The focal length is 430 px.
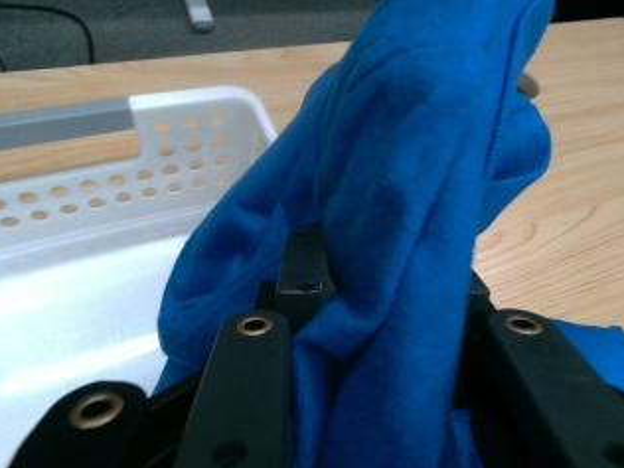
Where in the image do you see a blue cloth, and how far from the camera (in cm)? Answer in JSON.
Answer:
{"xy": [405, 196], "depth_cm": 7.4}

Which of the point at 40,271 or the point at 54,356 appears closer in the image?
the point at 54,356

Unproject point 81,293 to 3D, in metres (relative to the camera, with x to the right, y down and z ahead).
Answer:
(-0.132, 0.034, 0.248)

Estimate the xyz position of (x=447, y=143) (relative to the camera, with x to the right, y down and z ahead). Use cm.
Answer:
(2.4, -1.6, 7.5)

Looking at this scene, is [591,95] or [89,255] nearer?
[89,255]

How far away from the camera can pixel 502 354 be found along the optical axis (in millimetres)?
66

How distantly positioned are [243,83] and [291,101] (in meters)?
0.04

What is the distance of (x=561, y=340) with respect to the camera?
6.8cm

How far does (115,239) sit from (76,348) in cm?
6.9

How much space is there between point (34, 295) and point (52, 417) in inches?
8.73

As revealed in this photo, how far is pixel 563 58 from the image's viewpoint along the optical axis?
45.6 centimetres

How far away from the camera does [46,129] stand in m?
0.21

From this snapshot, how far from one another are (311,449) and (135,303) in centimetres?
20.7

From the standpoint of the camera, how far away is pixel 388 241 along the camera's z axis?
7.5cm

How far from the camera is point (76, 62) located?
4.032 ft

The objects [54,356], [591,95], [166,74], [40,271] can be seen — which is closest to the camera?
[54,356]

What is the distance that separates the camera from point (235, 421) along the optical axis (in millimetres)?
53

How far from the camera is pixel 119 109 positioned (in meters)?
0.21
